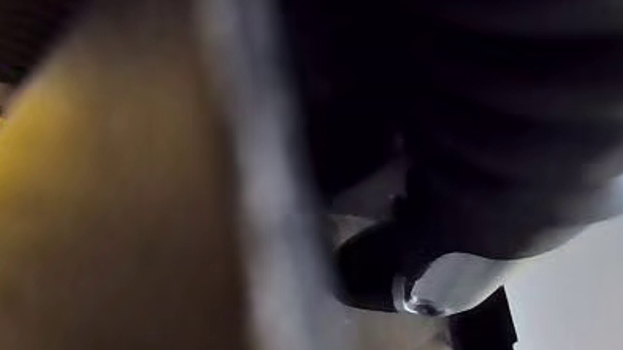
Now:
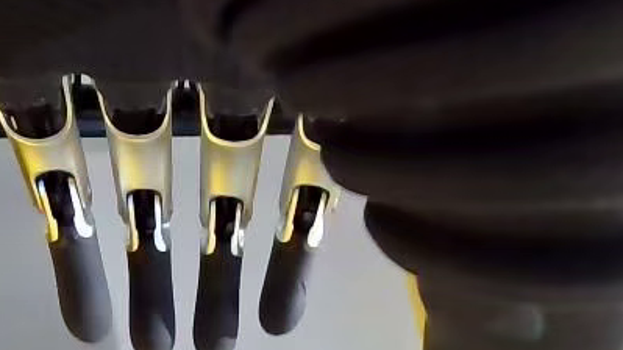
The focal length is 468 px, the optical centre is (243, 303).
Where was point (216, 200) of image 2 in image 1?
moved
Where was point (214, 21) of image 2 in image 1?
on the gripper
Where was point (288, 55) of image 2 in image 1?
on the gripper
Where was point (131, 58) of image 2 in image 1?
on the gripper
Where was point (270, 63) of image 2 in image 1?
on the gripper
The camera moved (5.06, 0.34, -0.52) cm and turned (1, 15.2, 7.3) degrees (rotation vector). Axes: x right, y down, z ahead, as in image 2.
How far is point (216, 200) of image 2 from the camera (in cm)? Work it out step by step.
In image 1: it moved, so can't triangulate
Depth by eye ≈ 15.4 cm
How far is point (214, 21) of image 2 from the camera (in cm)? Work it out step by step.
In image 1: it moves with the camera, so can't triangulate
Depth by eye ≈ 6.4 cm
